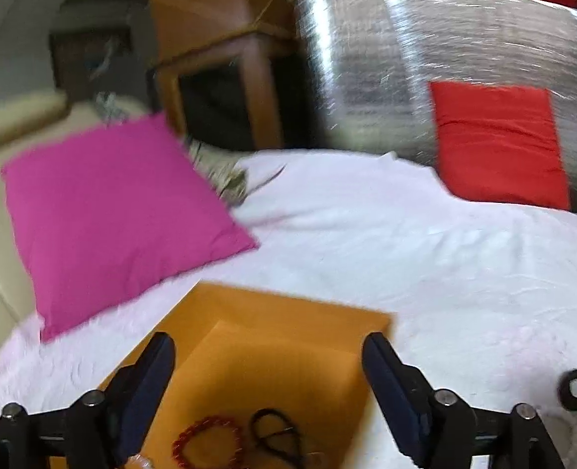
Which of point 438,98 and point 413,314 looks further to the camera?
point 438,98

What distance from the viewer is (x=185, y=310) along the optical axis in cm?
28.6

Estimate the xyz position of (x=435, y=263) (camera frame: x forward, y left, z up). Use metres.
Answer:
(0.390, -0.206, -0.037)

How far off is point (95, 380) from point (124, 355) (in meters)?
0.05

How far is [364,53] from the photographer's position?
0.83 meters

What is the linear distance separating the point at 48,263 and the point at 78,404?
1.331 ft

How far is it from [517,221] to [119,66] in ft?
15.49

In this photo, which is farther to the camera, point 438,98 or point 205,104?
point 205,104

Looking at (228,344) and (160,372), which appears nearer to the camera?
(160,372)

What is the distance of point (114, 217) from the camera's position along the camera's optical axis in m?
0.41

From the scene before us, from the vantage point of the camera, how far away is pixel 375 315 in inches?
8.96

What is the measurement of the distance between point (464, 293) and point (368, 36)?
2.761 ft

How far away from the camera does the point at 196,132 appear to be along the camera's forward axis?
980 millimetres

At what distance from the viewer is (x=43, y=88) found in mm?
2692

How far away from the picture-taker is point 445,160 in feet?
2.32

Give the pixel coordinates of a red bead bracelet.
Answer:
(208, 448)

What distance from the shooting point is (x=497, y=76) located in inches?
26.58

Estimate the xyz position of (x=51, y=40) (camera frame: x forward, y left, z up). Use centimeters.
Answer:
(259.5, 313.8, 280.1)
